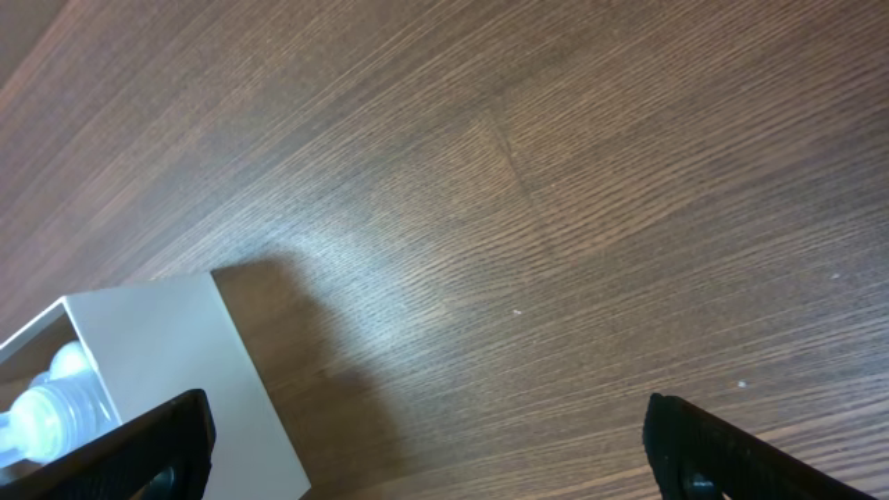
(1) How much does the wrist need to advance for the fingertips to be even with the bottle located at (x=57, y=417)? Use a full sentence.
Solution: Along the gripper's pointing direction, the bottle located at (x=57, y=417) lies ahead of the fingertips by 0.108 m.
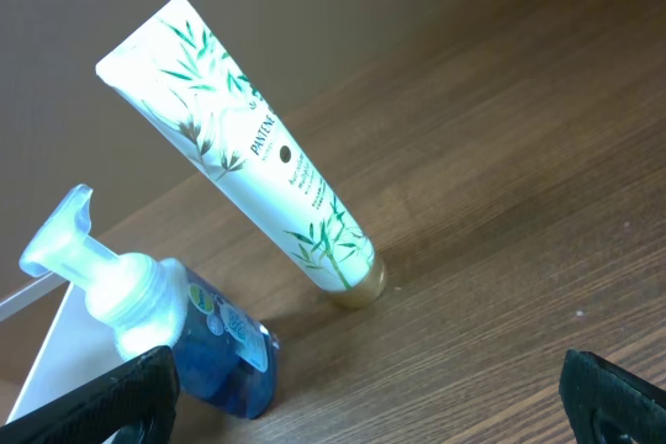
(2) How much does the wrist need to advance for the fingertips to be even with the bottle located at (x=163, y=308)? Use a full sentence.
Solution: Along the gripper's pointing direction, the bottle located at (x=163, y=308) lies ahead of the fingertips by 0.110 m.
